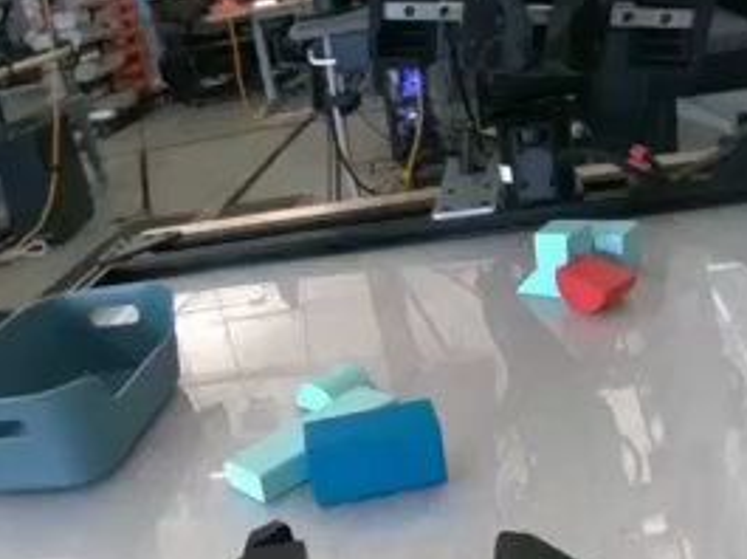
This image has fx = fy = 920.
Grasp planning: width of the blue plastic block at pixel 373,447? Best guess: 3.4 centimetres.
What's the camera depth reading for the blue plastic block at pixel 373,447? It's roughly 37.1 centimetres from the lens.
What's your best estimate of how long the blue plastic block at pixel 373,447 is? That's around 5.5 centimetres.
